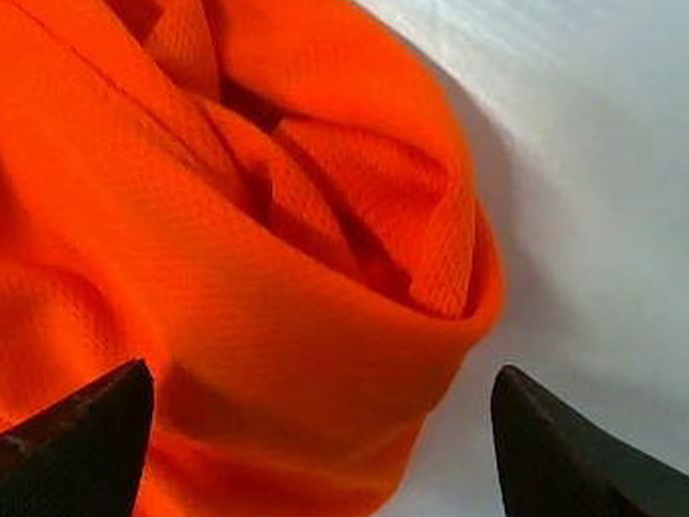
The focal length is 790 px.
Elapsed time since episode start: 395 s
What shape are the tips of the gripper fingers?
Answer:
Tapered with rounded ends
Estimate how far from the lens the fabric at 353,289 is. A rough figure will do. Don't use digits.
Answer:
fourteen centimetres
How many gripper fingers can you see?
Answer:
Two gripper fingers are visible.
What's the straight distance from point 43,101 over to the fabric at 353,289? A rough figure will do. Don't use digits.
Answer:
seven centimetres
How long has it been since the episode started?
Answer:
395 s
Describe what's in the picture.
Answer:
A crumpled piece of bright orange fabric lies on a pale surface, with dark gripper fingers at the bottom edge.
